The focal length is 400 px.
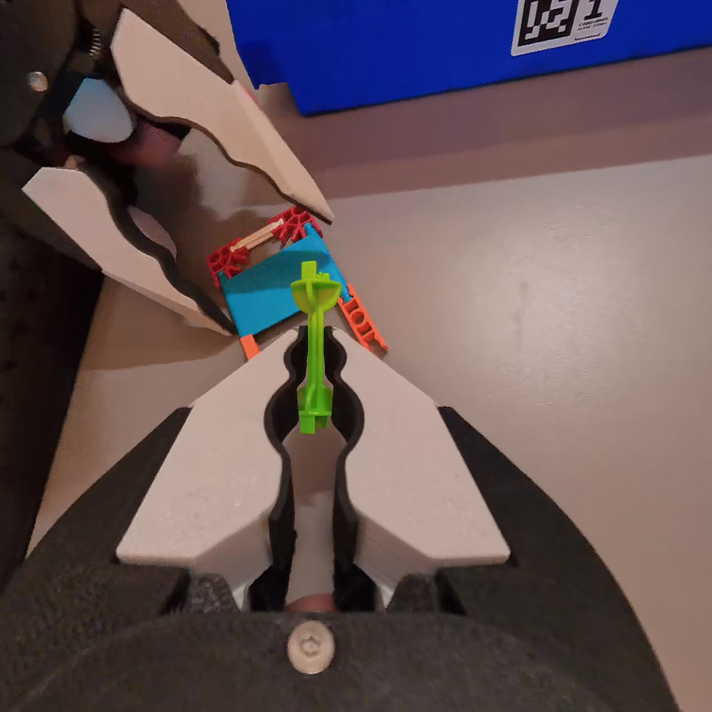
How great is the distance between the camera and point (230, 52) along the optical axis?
0.956 ft

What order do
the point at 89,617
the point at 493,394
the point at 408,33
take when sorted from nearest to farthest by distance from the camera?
the point at 89,617, the point at 493,394, the point at 408,33

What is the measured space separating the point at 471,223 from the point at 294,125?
13.1 cm

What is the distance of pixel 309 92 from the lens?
23.1 centimetres

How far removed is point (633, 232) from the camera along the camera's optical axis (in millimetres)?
186

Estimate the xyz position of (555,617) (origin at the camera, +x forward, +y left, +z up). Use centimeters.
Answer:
(5.8, -2.8, -3.7)

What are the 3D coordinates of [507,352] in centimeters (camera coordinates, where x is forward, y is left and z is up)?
(17.7, -6.3, 0.1)

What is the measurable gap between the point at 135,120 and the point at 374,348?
15.0 centimetres

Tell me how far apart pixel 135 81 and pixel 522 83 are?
19.1 centimetres

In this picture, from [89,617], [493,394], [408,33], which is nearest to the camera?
[89,617]

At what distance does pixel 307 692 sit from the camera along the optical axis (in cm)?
4.4

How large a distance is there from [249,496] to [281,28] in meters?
0.223

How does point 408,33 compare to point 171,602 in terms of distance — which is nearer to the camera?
point 171,602

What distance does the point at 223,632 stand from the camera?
48 mm

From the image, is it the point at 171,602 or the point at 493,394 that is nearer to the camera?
the point at 171,602

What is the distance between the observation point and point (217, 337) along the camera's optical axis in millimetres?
207

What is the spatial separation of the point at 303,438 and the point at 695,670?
148 millimetres

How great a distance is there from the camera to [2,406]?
0.193 metres

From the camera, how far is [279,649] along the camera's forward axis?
0.155 ft

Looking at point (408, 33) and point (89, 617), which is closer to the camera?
point (89, 617)

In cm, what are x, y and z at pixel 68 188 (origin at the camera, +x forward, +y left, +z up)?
(15.4, 11.6, 6.7)

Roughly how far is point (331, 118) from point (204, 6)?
186 mm

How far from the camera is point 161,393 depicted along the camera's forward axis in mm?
201
